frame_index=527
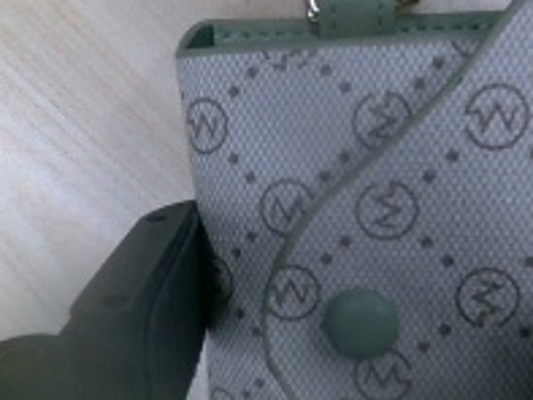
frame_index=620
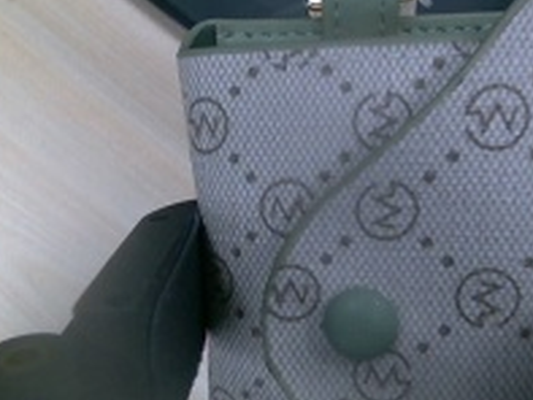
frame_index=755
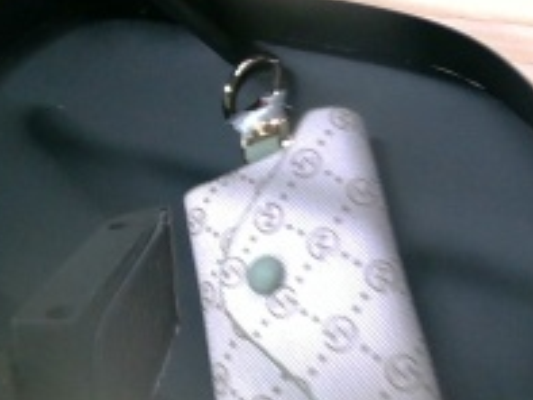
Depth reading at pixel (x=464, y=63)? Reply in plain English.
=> 166mm or so.
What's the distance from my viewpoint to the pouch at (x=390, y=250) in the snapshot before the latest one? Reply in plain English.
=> The camera is 73mm from the pouch at (x=390, y=250) in the snapshot before the latest one.
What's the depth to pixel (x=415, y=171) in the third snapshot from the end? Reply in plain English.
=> Close to 68mm.
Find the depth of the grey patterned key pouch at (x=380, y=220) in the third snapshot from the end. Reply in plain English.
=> It's about 70mm away.
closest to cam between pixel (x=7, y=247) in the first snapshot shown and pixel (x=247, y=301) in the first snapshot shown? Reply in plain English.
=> That's pixel (x=247, y=301) in the first snapshot shown.
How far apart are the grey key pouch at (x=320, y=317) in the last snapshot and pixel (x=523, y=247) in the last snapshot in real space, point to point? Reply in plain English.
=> It's about 58mm.
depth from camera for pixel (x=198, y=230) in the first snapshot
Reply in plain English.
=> Pixel (x=198, y=230) in the first snapshot sits about 87mm away.
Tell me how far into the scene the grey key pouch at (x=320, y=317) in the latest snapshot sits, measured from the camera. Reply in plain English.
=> About 153mm.
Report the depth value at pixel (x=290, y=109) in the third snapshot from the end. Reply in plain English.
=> The camera is 74mm from pixel (x=290, y=109) in the third snapshot from the end.
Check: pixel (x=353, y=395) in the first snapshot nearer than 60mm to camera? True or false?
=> False
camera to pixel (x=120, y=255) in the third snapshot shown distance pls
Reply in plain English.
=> Looks like 85mm.
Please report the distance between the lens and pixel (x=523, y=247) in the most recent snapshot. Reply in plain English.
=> I'd estimate 153mm.
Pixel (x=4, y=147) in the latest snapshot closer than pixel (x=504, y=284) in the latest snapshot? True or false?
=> False
